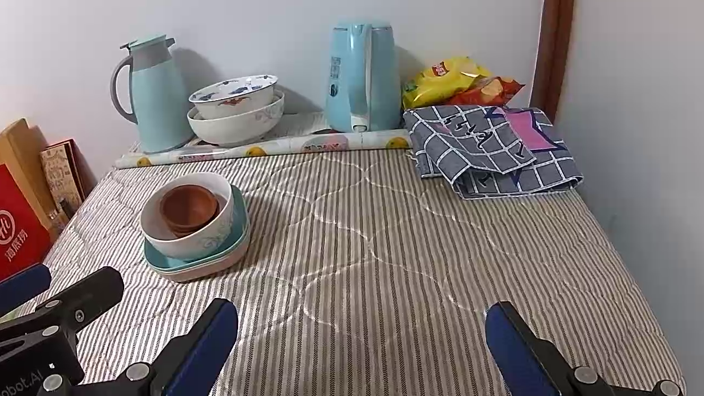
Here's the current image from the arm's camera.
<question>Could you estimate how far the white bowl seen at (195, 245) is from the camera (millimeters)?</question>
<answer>327</answer>
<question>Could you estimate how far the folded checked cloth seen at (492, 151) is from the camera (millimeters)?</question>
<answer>500</answer>
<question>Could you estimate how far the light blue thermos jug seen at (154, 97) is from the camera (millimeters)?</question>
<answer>542</answer>
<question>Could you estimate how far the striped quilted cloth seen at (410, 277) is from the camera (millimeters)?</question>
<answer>363</answer>
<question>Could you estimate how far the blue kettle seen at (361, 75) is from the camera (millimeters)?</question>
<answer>486</answer>
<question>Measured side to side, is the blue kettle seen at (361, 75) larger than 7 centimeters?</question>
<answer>yep</answer>
